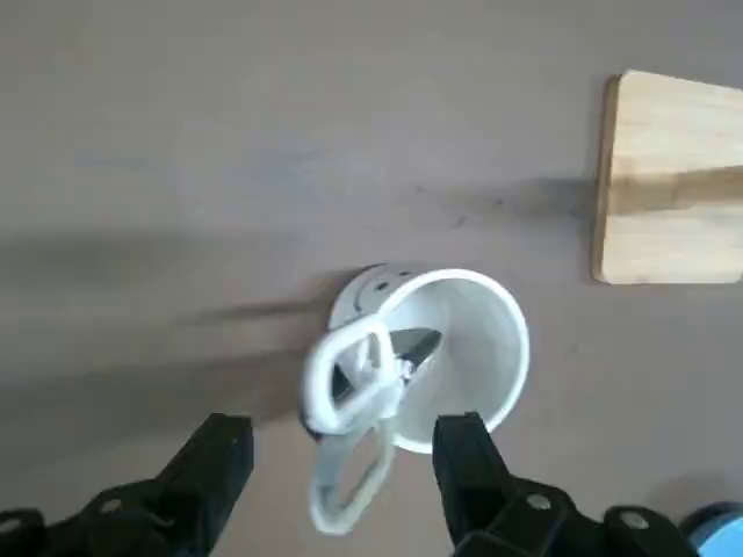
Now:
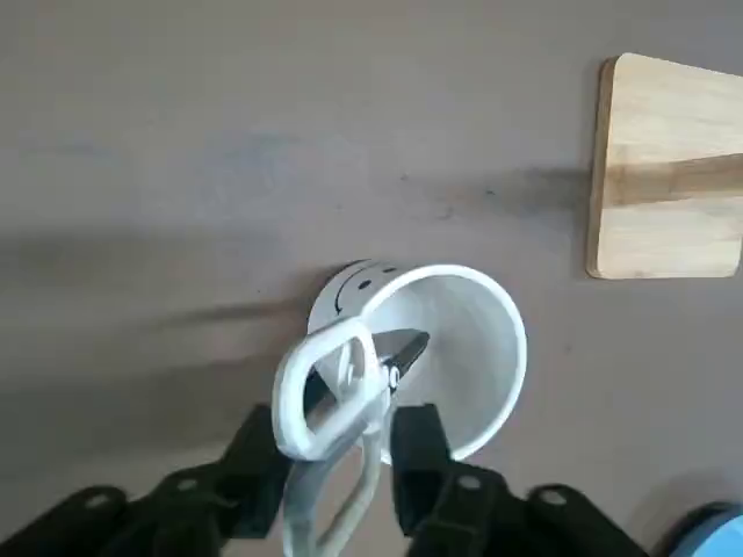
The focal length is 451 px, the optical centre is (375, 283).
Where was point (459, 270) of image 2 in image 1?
[469, 275]
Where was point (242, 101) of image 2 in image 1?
[270, 117]
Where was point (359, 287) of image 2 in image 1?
[377, 288]
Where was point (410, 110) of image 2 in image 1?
[425, 125]
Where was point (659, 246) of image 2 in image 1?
[663, 253]
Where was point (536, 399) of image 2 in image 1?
[543, 398]
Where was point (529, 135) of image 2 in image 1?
[538, 147]
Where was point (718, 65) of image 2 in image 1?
[721, 79]
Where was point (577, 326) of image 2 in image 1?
[582, 329]
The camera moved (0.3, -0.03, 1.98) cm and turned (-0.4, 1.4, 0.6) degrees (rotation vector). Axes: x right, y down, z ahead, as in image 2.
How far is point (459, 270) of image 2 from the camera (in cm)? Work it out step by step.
Same point in image 1: (469, 275)
Lens distortion: small
Corrected for the turn = (469, 275) rotated by (0.4, -1.4, -0.6) degrees = (457, 271)
Disparity in x = 457 - 459 = -2 px, too small to triangulate
Estimated depth: about 18.8 cm
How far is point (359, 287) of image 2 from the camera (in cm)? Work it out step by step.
Same point in image 1: (377, 288)
Lens distortion: small
Corrected for the turn = (377, 288) rotated by (0.4, -1.4, -0.6) degrees = (366, 285)
Disparity in x = 366 - 359 = 7 px, too small to triangulate
Estimated depth: about 20.8 cm
